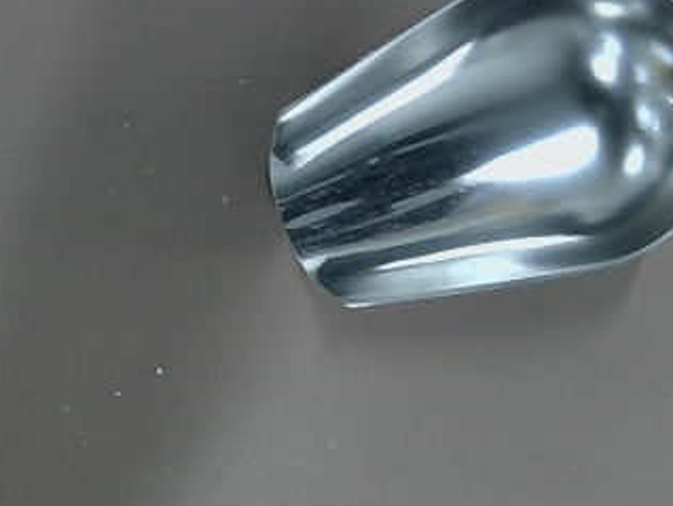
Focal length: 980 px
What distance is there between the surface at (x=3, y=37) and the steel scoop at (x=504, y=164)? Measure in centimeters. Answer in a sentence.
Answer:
A string stretched from the surface at (x=3, y=37) to the steel scoop at (x=504, y=164) would measure 18.1 centimeters.
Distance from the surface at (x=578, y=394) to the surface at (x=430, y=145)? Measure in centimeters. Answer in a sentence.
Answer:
A string stretched from the surface at (x=430, y=145) to the surface at (x=578, y=394) would measure 10.1 centimeters.
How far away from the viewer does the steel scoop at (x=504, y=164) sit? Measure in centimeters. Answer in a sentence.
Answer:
In camera coordinates, the steel scoop at (x=504, y=164) has a depth of 31.8 centimeters.
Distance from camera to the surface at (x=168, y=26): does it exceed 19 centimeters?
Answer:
yes
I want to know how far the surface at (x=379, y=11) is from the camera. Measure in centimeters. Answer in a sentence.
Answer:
In camera coordinates, the surface at (x=379, y=11) has a depth of 34.2 centimeters.
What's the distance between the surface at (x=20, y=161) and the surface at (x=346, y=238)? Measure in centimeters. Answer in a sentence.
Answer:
The distance of the surface at (x=20, y=161) from the surface at (x=346, y=238) is about 11.9 centimeters.
